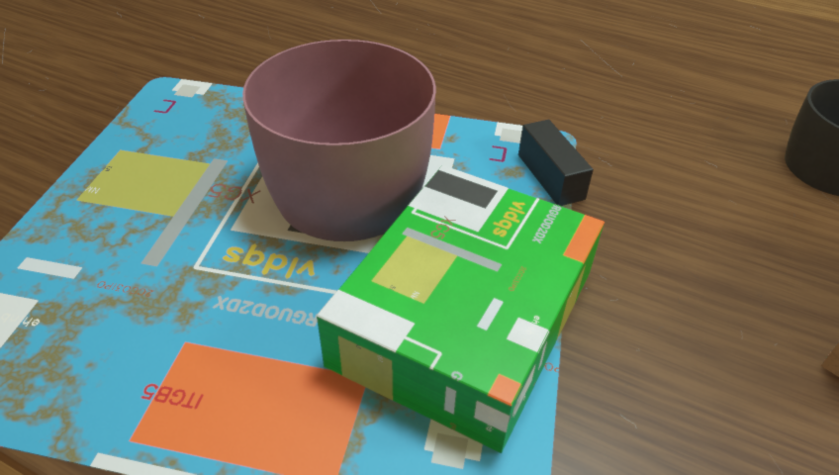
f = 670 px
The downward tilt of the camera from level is 45 degrees.
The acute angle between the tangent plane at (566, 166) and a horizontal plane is 1 degree.
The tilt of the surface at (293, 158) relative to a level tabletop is 89 degrees.
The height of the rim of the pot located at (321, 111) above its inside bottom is 0.093 m.
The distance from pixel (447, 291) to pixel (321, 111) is 0.234 m.
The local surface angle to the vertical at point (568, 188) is 0 degrees.
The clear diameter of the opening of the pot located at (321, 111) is 0.134 m.
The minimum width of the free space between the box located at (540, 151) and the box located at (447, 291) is 0.057 m.
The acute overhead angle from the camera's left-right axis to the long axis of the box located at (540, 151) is 69 degrees.
